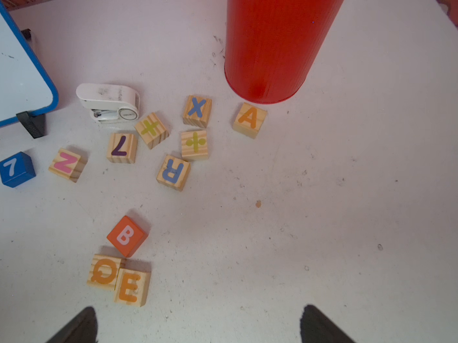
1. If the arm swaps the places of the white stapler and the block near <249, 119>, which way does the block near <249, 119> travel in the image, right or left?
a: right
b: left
b
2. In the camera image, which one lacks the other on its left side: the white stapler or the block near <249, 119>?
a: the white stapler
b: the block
a
